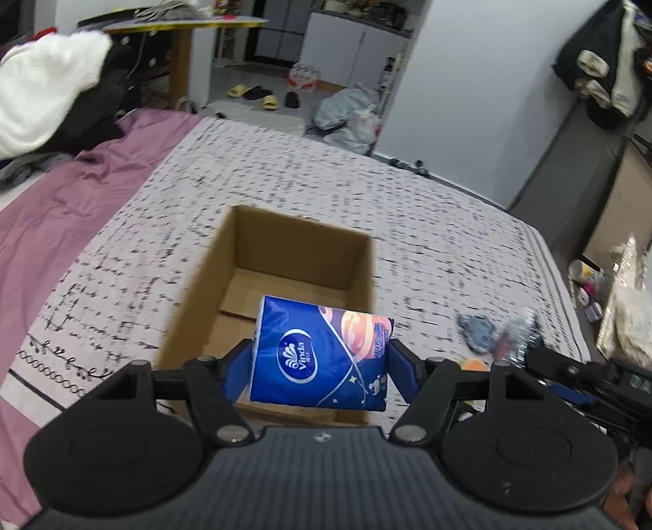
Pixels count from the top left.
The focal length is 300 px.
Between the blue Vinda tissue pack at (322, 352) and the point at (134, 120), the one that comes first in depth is the blue Vinda tissue pack at (322, 352).
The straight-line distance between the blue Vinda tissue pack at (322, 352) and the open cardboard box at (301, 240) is 21.2 cm.
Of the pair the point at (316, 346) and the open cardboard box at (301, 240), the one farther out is the open cardboard box at (301, 240).
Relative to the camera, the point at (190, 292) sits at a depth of 23.3 cm.
